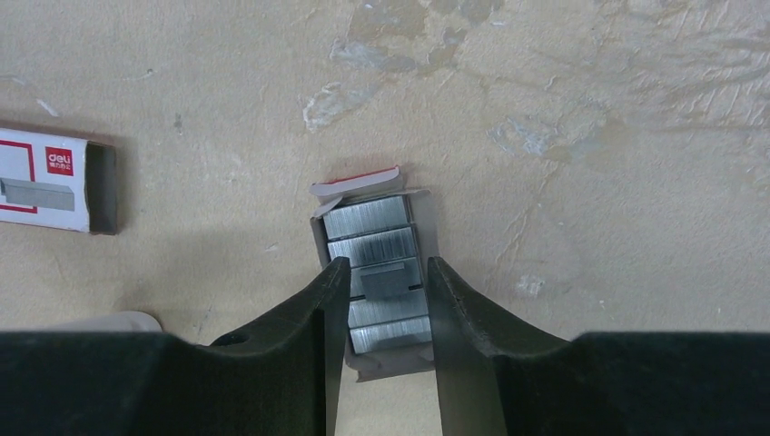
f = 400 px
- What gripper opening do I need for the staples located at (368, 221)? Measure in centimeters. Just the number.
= 1.3
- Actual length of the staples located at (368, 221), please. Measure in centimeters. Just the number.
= 3.4
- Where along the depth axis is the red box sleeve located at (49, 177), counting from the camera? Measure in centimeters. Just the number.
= 14.9
